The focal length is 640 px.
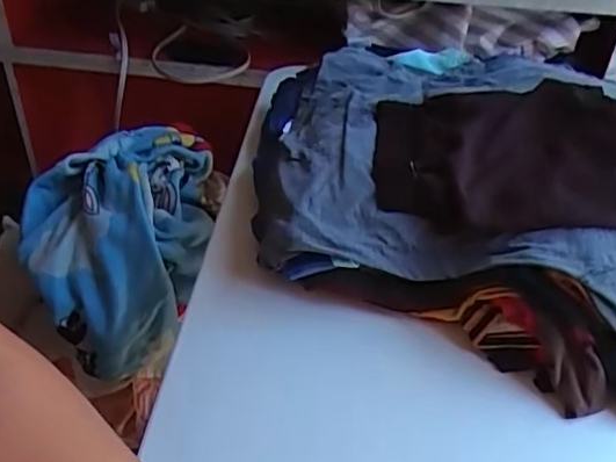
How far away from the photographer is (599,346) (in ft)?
2.213

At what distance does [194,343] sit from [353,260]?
0.681 feet

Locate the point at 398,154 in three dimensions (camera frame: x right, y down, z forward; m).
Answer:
(0.110, -0.092, 0.789)

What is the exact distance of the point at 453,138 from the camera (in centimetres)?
76.6

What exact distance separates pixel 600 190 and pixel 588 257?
0.079 m

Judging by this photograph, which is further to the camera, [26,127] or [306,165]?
[26,127]

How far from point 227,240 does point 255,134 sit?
191 millimetres

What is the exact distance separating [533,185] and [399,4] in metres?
0.612

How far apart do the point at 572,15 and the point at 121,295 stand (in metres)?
0.910

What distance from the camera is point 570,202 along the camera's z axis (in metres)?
0.700

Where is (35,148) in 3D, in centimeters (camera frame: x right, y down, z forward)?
(-61.8, -18.8, 143.4)

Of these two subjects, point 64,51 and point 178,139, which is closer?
point 178,139

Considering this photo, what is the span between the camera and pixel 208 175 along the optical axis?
46.17 inches

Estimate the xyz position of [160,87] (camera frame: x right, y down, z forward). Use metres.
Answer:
(-0.307, -0.299, 1.332)

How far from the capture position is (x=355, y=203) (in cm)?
74.5

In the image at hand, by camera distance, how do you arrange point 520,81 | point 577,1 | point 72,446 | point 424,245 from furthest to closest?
point 577,1
point 520,81
point 424,245
point 72,446

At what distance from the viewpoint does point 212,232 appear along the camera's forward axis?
42.47 inches

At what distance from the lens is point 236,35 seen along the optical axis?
143.2cm

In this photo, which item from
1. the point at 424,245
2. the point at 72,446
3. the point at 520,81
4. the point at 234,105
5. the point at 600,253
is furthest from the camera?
the point at 234,105

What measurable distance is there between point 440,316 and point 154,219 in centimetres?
47.7

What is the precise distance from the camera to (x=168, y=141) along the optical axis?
113.4cm

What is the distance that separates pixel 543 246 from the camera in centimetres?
68.6

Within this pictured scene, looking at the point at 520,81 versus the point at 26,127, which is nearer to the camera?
the point at 520,81
